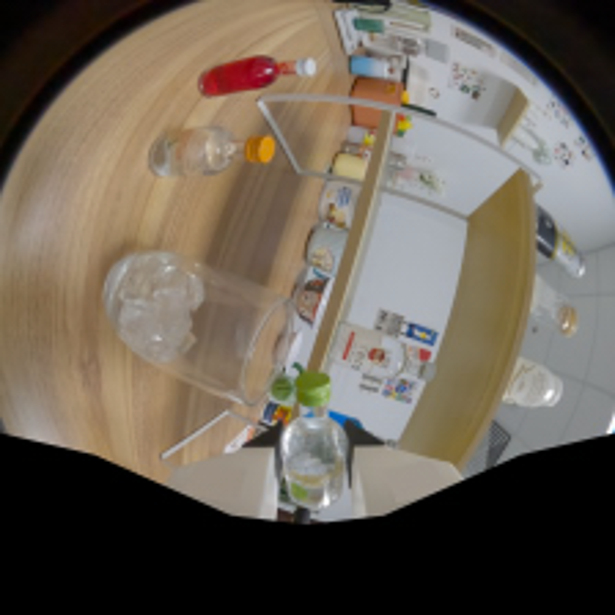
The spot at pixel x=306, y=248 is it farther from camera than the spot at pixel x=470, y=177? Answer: no
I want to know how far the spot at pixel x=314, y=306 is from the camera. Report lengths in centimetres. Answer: 56.2 centimeters from the camera.
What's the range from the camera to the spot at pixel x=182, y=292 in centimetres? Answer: Depth: 10.6 centimeters.
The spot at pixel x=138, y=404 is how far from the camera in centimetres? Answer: Looks like 18.8 centimeters.
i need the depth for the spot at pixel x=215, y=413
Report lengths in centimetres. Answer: Its depth is about 37.4 centimeters.
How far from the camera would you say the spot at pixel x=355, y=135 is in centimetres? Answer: Roughly 57.9 centimeters.
